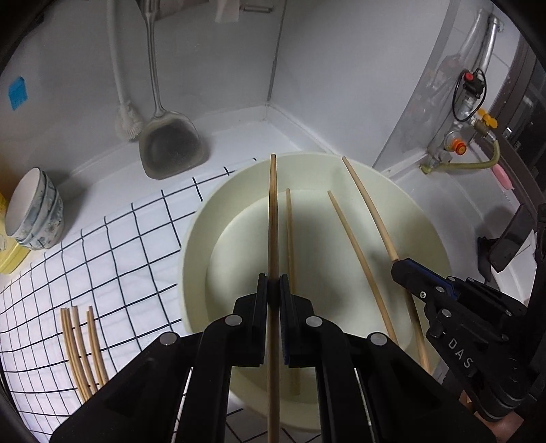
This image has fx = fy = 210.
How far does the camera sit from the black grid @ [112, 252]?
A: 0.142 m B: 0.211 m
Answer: B
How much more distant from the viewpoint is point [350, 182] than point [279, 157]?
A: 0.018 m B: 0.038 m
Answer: B
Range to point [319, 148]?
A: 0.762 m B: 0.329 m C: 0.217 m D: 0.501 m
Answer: B
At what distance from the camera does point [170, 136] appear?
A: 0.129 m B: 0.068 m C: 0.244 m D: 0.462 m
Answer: C
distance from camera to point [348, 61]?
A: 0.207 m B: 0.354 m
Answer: A
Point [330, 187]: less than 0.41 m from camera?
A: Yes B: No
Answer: A
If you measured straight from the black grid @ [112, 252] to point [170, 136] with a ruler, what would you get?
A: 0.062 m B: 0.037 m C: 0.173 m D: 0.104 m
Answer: C
